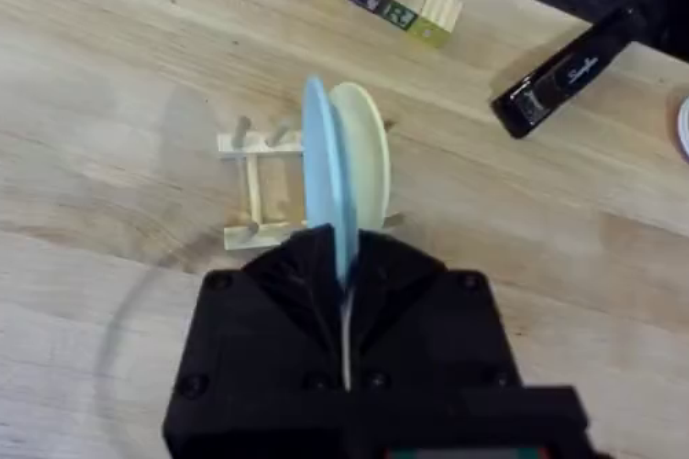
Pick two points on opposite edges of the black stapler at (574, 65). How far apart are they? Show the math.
Actual size ≈ 15.1 cm
Edges: (502, 123), (633, 18)
Size in pixels = sqrt((633 - 502)^2 + (123 - 18)^2) = 168 px
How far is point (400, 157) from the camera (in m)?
0.411
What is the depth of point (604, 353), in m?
0.439
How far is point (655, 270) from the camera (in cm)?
46.7
